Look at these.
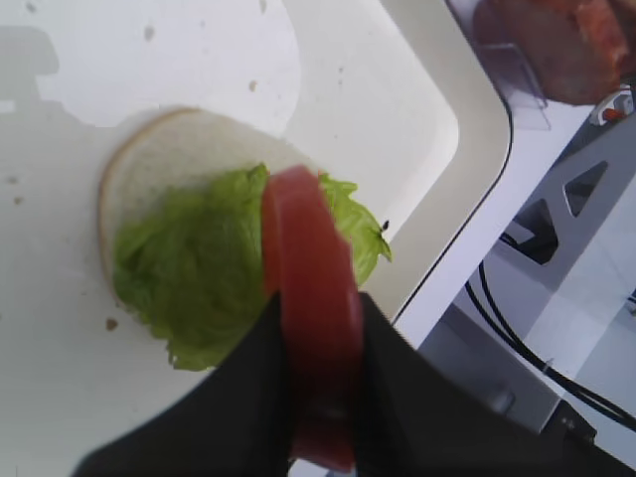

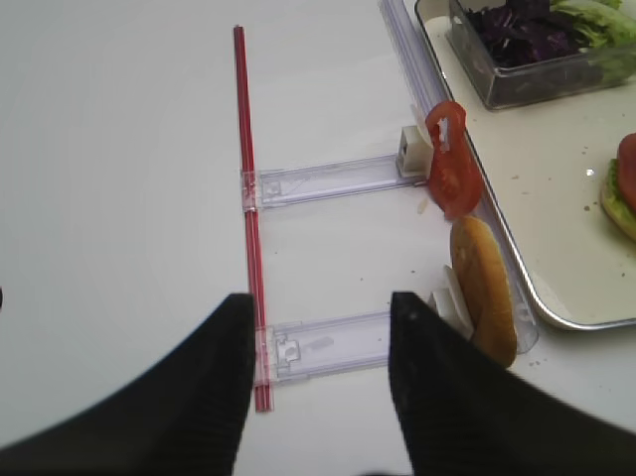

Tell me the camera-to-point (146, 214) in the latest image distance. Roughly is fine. 40 centimeters
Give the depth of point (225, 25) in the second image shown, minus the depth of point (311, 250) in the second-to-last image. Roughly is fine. 44 centimeters
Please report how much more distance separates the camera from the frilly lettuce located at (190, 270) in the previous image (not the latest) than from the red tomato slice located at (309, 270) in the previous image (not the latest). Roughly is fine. 6 centimeters
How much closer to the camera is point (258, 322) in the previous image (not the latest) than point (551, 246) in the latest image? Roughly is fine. 26 centimeters
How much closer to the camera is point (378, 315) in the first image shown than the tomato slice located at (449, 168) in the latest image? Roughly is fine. 27 centimeters
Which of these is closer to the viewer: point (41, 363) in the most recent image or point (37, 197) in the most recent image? point (41, 363) in the most recent image
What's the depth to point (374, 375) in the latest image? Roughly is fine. 32 centimeters
